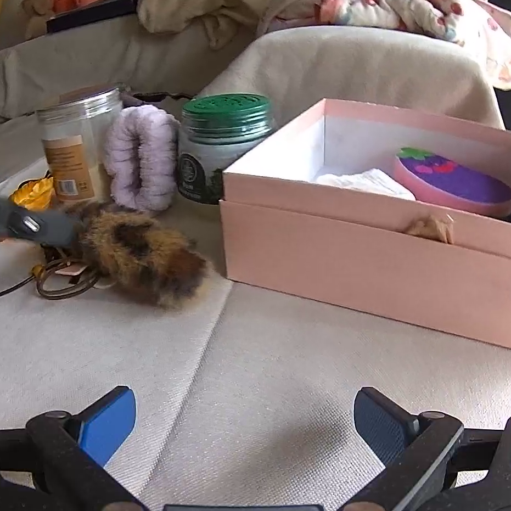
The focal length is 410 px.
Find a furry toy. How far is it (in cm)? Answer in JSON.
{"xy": [142, 252], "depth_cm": 21.0}
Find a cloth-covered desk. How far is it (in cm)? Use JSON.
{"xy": [293, 375], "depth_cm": 18.3}
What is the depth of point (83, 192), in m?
0.304
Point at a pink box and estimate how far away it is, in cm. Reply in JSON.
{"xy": [403, 265], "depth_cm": 18.4}
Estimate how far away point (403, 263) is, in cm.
18.3
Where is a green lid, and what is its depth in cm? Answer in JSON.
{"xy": [226, 105], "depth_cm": 26.8}
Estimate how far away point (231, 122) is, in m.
0.257
